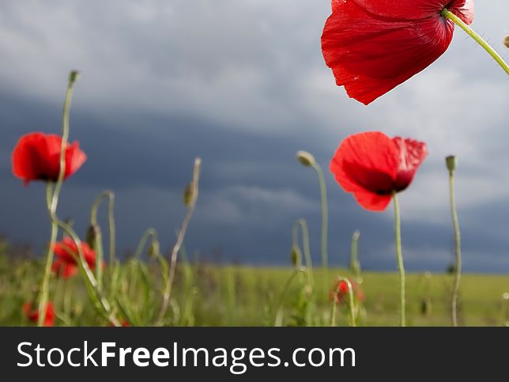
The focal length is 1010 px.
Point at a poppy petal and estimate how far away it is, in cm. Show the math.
Location: (379, 49)
Edges: (324, 55), (450, 41)
Apparent size = sqrt((450 - 324)^2 + (55 - 41)^2) = 127 px
True size ≈ 4.8 cm
Distance from the camera = focal length * true size / apparent size = 1010 * 4.8 / 127 = 38.2 cm
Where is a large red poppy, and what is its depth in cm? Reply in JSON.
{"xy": [387, 17], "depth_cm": 37.4}
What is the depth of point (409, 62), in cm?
38.1
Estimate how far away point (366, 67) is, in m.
0.380
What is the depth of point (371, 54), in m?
0.377
